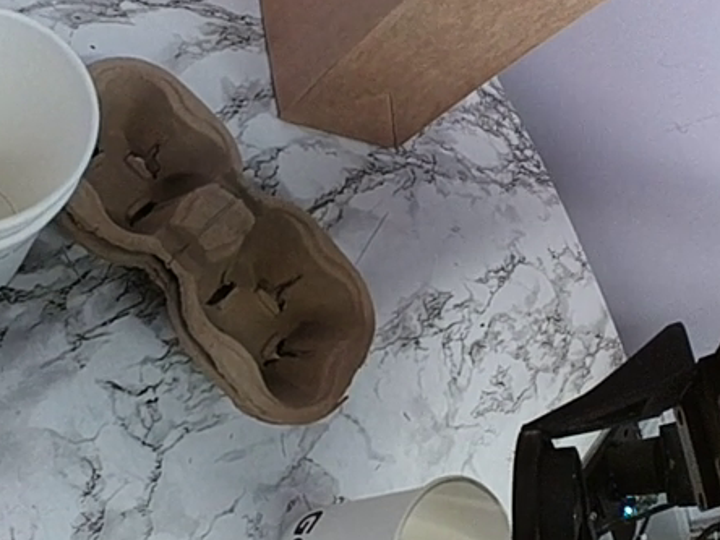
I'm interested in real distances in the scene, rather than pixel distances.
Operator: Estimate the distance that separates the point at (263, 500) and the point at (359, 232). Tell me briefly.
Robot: It's about 0.205 m.
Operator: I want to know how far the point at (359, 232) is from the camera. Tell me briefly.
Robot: That's 0.405 m.
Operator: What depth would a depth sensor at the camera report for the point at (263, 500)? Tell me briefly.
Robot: Maybe 0.283 m.
